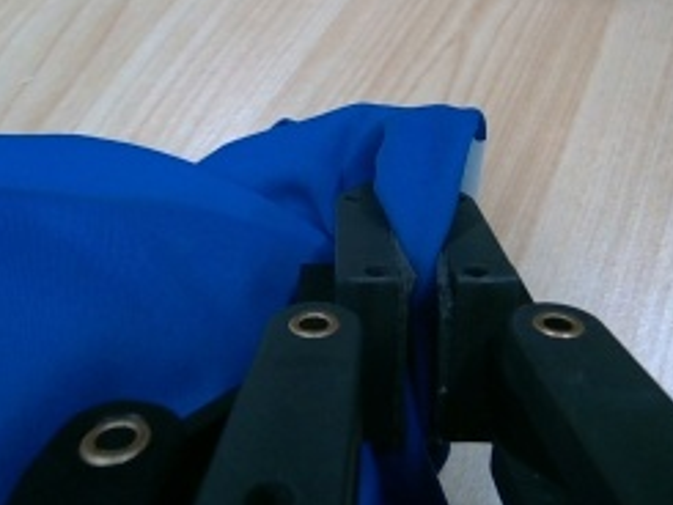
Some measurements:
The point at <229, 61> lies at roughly 17.5 centimeters from the camera.
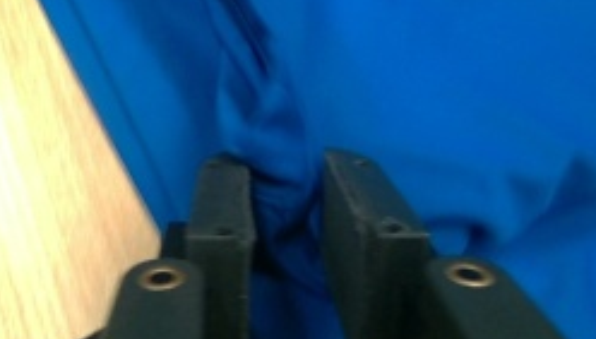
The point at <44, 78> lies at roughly 11.8 centimeters from the camera.
